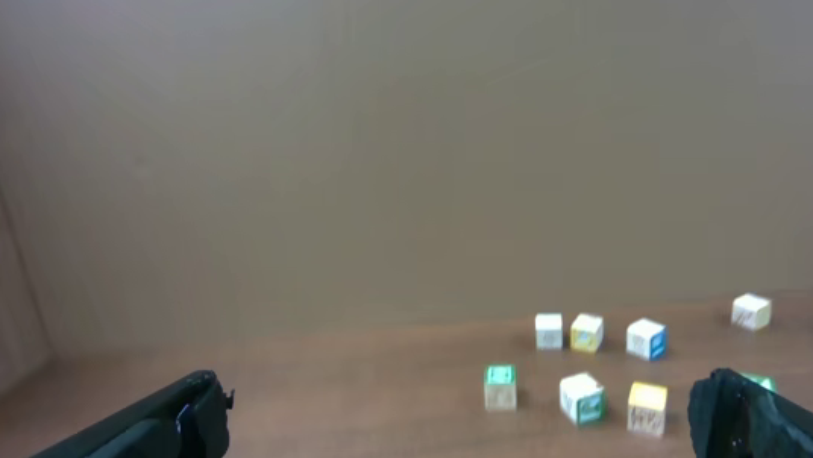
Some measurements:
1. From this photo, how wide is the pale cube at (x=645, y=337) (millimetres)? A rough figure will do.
roughly 42 mm
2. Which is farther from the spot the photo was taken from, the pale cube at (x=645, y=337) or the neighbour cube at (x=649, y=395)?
the pale cube
